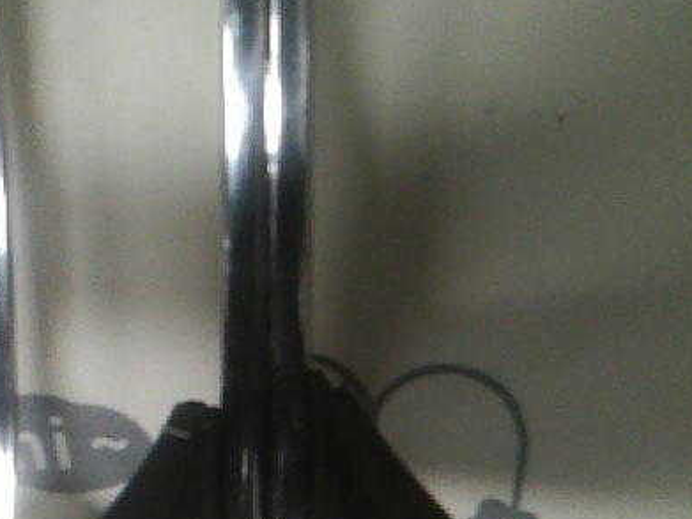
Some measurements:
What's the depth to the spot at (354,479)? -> 9.2 cm
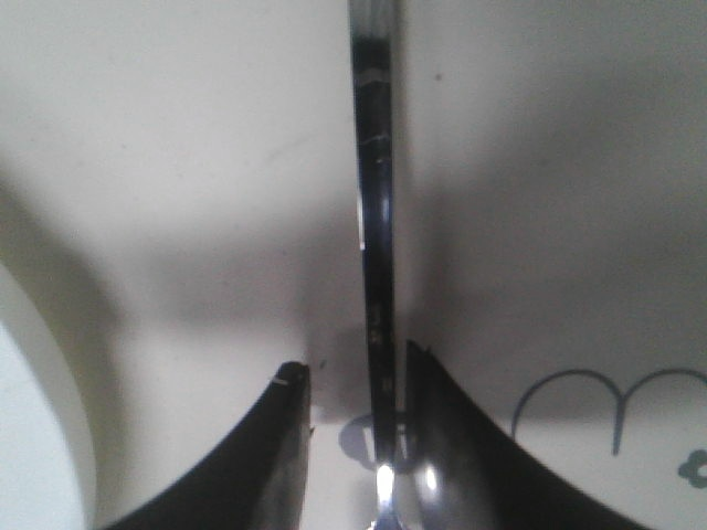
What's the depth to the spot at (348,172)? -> 11.7 cm
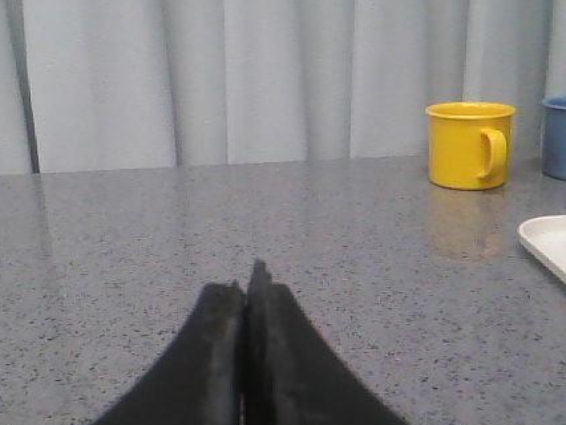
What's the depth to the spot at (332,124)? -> 71.5 cm
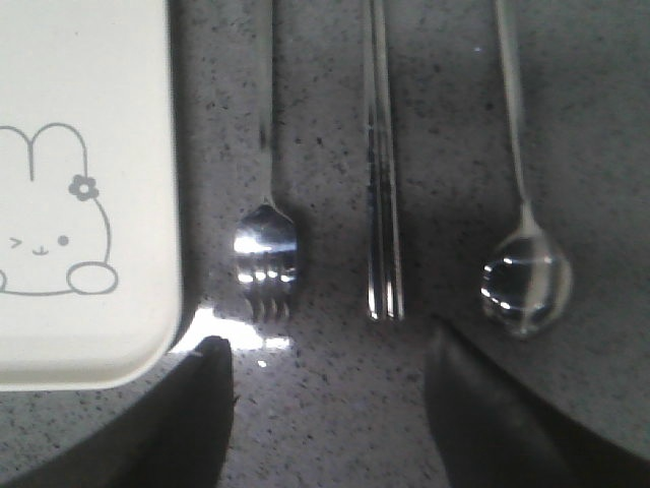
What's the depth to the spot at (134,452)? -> 7.0 cm
